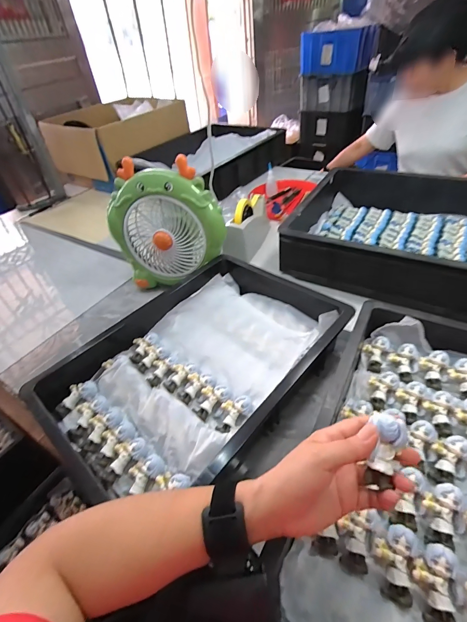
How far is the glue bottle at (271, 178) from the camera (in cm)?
106.3
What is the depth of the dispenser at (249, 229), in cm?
83.5
